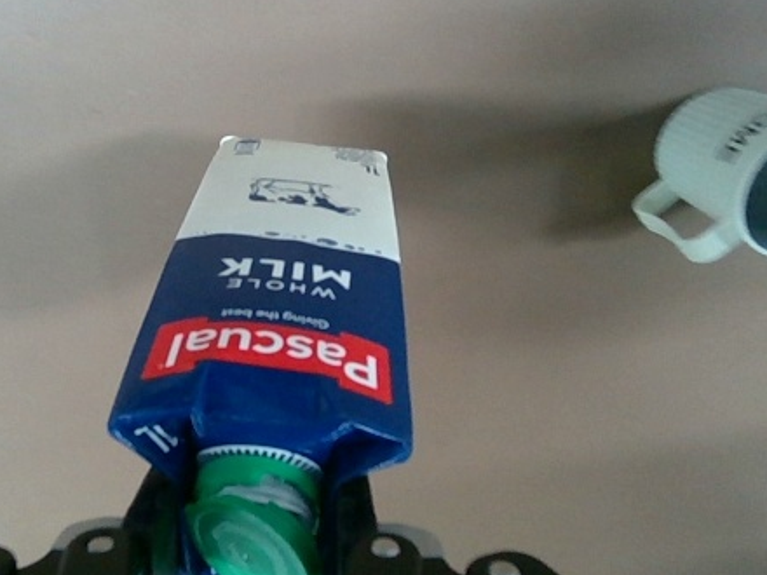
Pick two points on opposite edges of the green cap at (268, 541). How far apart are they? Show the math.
Actual span ≈ 2.3 cm
Endpoints: (200, 550), (312, 536)
Span in the image = √((312 - 200)² + (550 - 536)²) = 113 px
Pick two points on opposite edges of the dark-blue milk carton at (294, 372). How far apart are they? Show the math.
Actual span ≈ 6.6 cm
Endpoints: (147, 316), (409, 417)
Span in the image = √((409 - 147)² + (417 - 316)²) = 281 px
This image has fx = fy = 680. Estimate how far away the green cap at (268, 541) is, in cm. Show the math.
Depth = focal length · actual span / span in the image = 680 · 2.3 / 113 = 13.8 cm
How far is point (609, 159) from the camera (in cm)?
45.0
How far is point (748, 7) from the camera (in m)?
0.412
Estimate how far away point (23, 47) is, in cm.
41.0
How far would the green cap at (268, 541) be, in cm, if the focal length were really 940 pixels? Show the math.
Depth = focal length · actual span / span in the image = 940 · 2.3 / 113 = 19.1 cm
